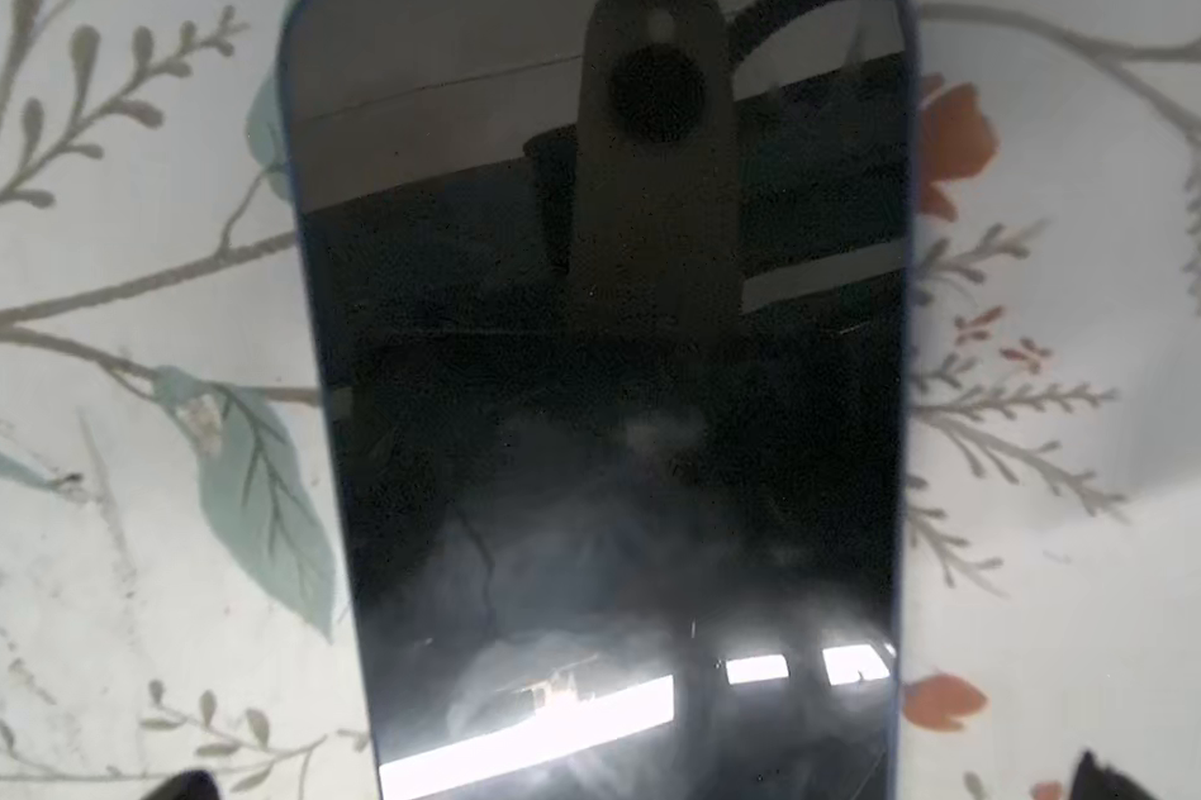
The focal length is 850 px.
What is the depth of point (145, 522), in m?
0.115
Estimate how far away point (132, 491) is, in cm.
11.4
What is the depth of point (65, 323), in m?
0.109
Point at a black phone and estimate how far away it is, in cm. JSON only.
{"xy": [601, 146], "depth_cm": 10.3}
